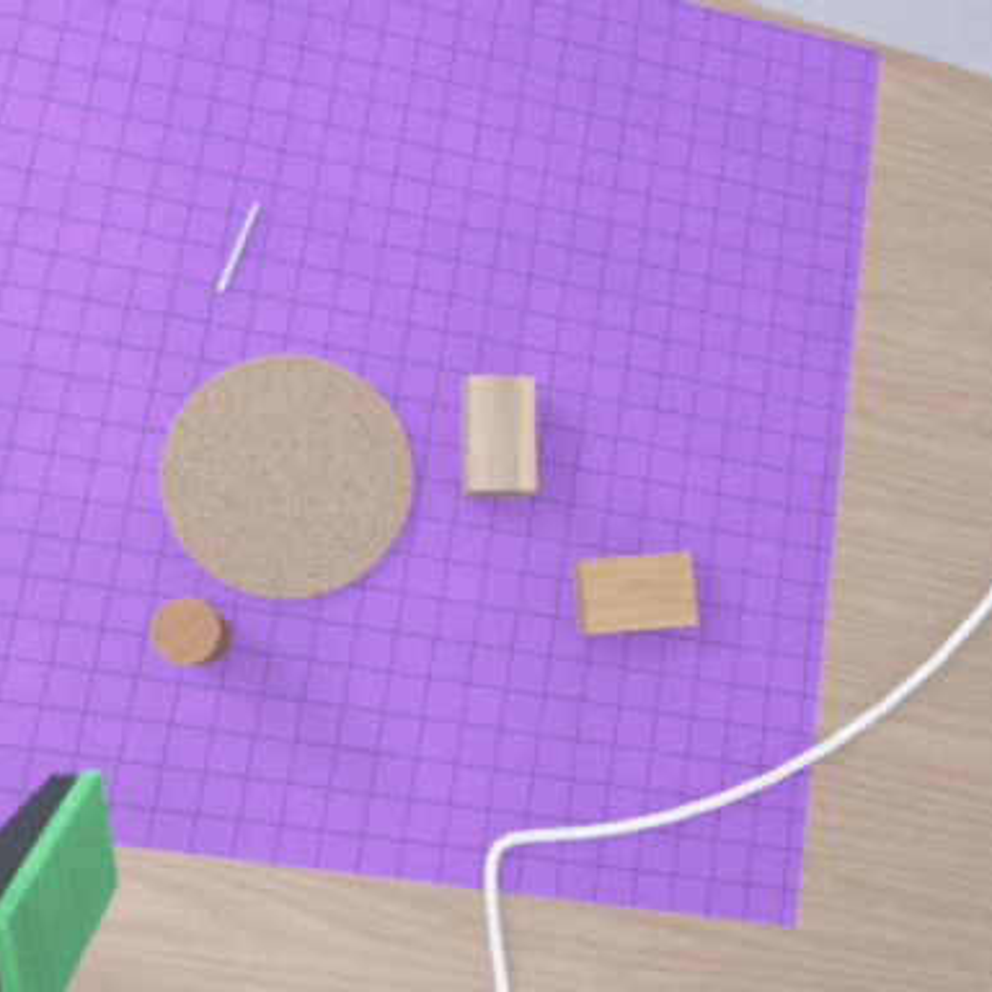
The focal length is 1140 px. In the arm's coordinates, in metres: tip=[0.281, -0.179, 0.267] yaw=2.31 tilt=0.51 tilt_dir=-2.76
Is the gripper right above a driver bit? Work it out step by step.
Driver bit: pixel (238, 249)
Spot straight below the gripper: (387, 710)
Offset right in the image ≈ -0.058 m
Offset up in the image ≈ 0.181 m
Image right, in the arm's axes = (cos(yaw), sin(yaw)) = (cos(2.31), sin(2.31)) = (-0.674, 0.739)
Image up, in the arm's axes = (-sin(yaw), cos(yaw)) = (-0.739, -0.674)
Move = offset right × image right + offset up × image up = -0.058 × (-0.674, 0.739) + 0.181 × (-0.739, -0.674) = (-0.095, -0.165) m
Goal = tip + move = (0.281, -0.179) + (-0.095, -0.165) = (0.186, -0.344) m
Distance to move = √((-0.095)² + (-0.165)²) = 0.190 m
Lined up (within 0.02 m)? 0.190 ≥ 0.02, so no
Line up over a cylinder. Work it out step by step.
Cylinder: pixel (189, 631)
Spot straight below the gripper: (387, 710)
Offset right in the image ≈ -0.068 m
Offset up in the image ≈ 0.029 m
Image right, in the arm's axes = (cos(yaw), sin(yaw)) = (cos(2.31), sin(2.31)) = (-0.674, 0.739)
Image up, in the arm's axes = (-sin(yaw), cos(yaw)) = (-0.739, -0.674)
Move = offset right × image right + offset up × image up = -0.068 × (-0.674, 0.739) + 0.029 × (-0.739, -0.674) = (0.024, -0.070) m
Goal = tip + move = (0.281, -0.179) + (0.024, -0.070) = (0.305, -0.249) m
Distance to move = √(0.024² + (-0.070)²) = 0.074 m
Lined up before moving (within 0.02 m)? 0.074 ≥ 0.02, so no
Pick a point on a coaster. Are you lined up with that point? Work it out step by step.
Coaster: pixel (285, 476)
Spot straight below the gripper: (387, 710)
Offset right in the image ≈ -0.038 m
Offset up in the image ≈ 0.090 m
Image right, in the arm's axes = (cos(yaw), sin(yaw)) = (cos(2.31), sin(2.31)) = (-0.674, 0.739)
Image up, in the arm's axes = (-sin(yaw), cos(yaw)) = (-0.739, -0.674)
Move = offset right × image right + offset up × image up = -0.038 × (-0.674, 0.739) + 0.090 × (-0.739, -0.674) = (-0.041, -0.089) m
Goal = tip + move = (0.281, -0.179) + (-0.041, -0.089) = (0.240, -0.268) m
Distance to move = √((-0.041)² + (-0.089)²) = 0.098 m
Lined up (within 0.02 m)? 0.098 ≥ 0.02, so no
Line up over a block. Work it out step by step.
Block: pixel (634, 592)
Spot straight below the gripper: (387, 710)
Offset right in the image ≈ 0.096 m
Offset up in the image ≈ 0.043 m
Image right, in the arm's axes = (cos(yaw), sin(yaw)) = (cos(2.31), sin(2.31)) = (-0.674, 0.739)
Image up, in the arm's axes = (-sin(yaw), cos(yaw)) = (-0.739, -0.674)
Move = offset right × image right + offset up × image up = 0.096 × (-0.674, 0.739) + 0.043 × (-0.739, -0.674) = (-0.096, 0.042) m
Goal = tip + move = (0.281, -0.179) + (-0.096, 0.042) = (0.185, -0.137) m
Distance to move = √((-0.096)² + 0.042²) = 0.105 m
Lined up before moving (within 0.02 m)? 0.105 ≥ 0.02, so no
